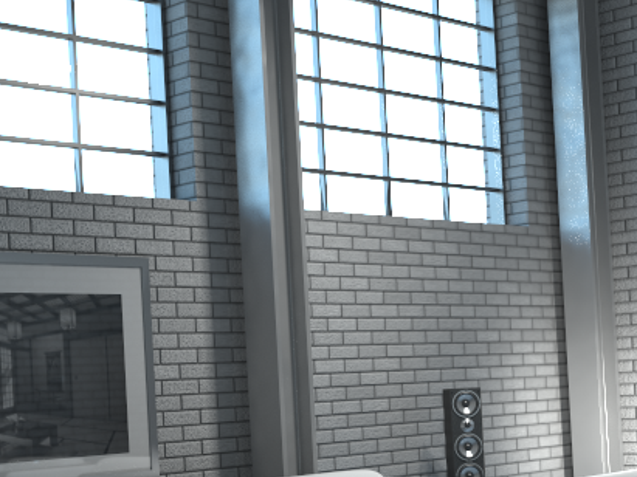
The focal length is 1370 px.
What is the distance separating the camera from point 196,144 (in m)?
6.58

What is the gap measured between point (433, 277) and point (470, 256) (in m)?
0.39

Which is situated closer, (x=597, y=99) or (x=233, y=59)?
(x=233, y=59)

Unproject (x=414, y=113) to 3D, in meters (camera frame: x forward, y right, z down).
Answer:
(8.24, 0.54, -0.71)

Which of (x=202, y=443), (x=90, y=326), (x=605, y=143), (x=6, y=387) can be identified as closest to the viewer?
(x=6, y=387)

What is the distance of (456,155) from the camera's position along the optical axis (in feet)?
27.9

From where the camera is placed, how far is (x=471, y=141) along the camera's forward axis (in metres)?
8.64

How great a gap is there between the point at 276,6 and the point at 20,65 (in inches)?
53.3

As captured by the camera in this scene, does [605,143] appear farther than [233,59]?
Yes

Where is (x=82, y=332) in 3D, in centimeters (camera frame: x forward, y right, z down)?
(591, -102, 40)

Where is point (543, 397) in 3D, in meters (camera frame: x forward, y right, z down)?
(8.58, 1.36, 0.98)

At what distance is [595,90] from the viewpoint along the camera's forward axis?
8.85m

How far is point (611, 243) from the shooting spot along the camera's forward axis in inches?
345

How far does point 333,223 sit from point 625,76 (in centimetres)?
254

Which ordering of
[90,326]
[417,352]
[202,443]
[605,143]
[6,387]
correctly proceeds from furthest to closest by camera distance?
[605,143] > [417,352] > [202,443] > [90,326] > [6,387]

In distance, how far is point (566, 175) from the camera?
28.6 ft

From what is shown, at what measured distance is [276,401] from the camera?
21.0ft

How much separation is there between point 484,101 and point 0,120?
370cm

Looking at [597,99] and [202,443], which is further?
[597,99]

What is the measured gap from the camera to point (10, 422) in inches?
219

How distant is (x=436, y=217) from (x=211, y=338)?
2.22 meters

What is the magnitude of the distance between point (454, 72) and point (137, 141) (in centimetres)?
267

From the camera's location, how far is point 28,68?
20.1 ft
